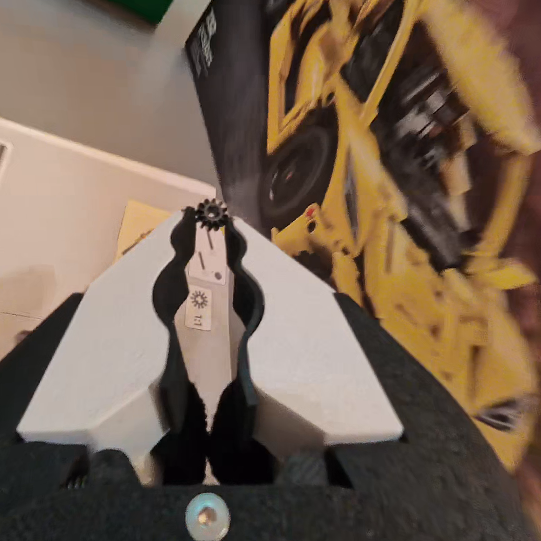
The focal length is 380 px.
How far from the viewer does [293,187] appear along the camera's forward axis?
0.239 metres

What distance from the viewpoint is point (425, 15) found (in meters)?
0.174

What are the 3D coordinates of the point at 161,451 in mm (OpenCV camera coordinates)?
(-58, 94, 192)

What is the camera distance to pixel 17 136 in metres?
0.208

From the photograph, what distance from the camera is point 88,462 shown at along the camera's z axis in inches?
2.31

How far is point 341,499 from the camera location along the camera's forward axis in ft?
0.178

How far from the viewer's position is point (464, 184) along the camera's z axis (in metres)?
0.171

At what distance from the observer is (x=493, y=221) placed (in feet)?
0.544

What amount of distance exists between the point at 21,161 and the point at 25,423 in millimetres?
204

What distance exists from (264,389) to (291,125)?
0.198m

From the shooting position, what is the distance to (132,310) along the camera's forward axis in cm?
8.6

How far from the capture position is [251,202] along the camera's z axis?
0.270 meters

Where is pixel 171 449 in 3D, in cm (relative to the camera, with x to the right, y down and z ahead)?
(-5.4, 9.5, 19.6)

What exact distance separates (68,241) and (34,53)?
13.6cm

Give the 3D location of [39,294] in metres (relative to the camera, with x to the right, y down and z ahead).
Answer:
(-0.130, 0.013, 0.193)
